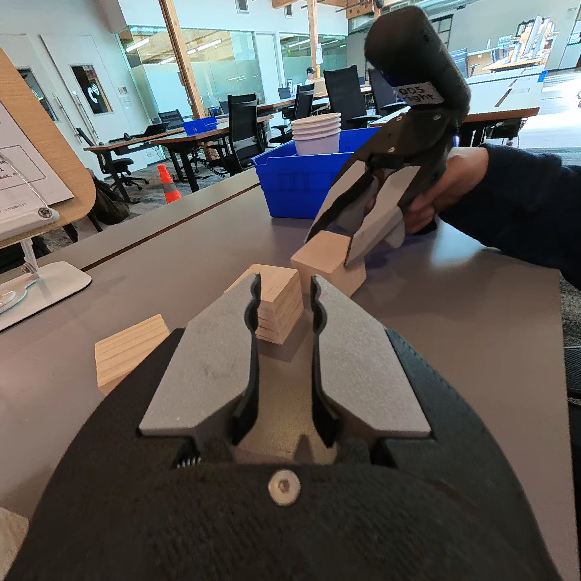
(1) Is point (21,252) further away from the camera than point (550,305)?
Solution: yes
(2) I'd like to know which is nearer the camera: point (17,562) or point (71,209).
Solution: point (17,562)
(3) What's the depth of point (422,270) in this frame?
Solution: 304 mm
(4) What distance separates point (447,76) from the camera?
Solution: 222 mm
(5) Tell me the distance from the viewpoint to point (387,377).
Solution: 76 mm
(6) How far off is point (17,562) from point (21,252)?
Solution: 1996 mm
